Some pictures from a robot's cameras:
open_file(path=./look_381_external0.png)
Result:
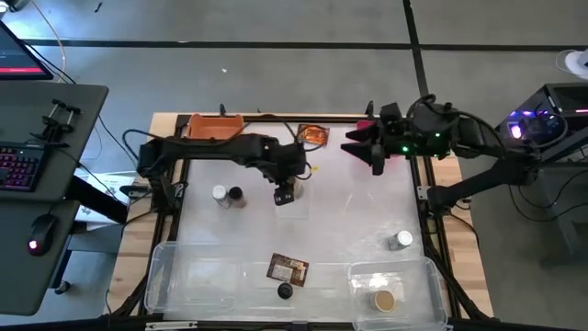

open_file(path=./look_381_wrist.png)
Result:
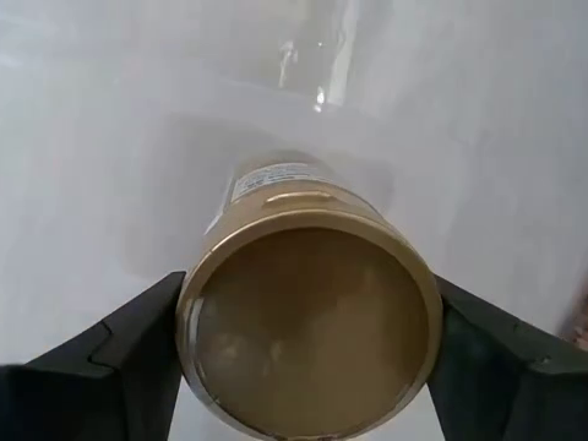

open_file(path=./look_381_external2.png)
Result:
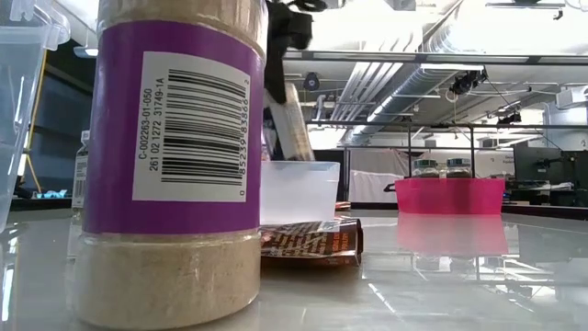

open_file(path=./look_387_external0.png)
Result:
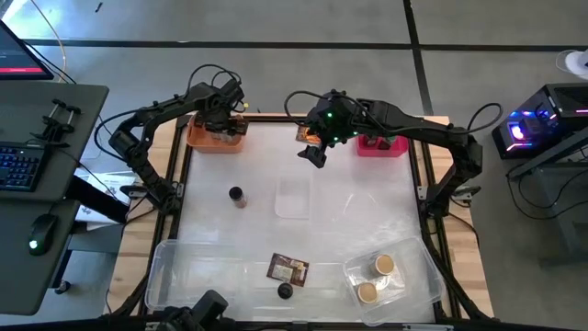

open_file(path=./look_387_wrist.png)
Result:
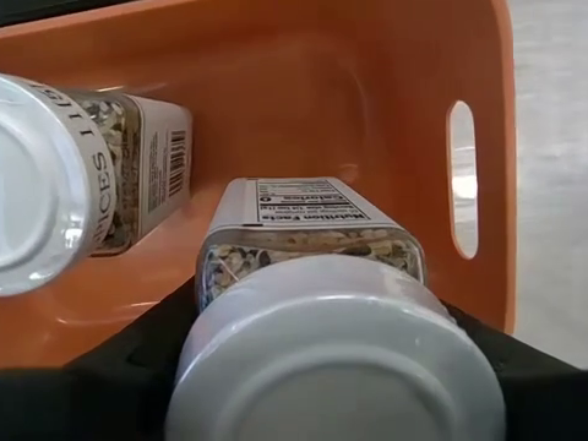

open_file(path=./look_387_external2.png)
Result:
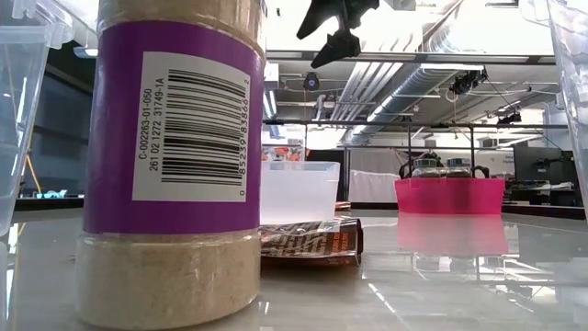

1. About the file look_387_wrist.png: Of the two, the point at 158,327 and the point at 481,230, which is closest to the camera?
The point at 158,327
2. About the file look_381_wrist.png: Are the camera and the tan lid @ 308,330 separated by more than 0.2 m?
No
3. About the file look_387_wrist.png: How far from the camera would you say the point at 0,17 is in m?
Approx. 0.150 m
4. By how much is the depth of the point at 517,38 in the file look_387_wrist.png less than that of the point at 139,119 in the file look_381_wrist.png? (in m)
0.072 m
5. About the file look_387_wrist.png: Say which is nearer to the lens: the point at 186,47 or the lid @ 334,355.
The lid @ 334,355
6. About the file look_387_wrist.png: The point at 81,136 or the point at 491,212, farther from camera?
The point at 491,212
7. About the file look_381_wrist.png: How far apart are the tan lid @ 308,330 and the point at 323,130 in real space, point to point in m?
Approx. 0.191 m
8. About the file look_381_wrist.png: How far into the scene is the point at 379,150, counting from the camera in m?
Approx. 0.265 m
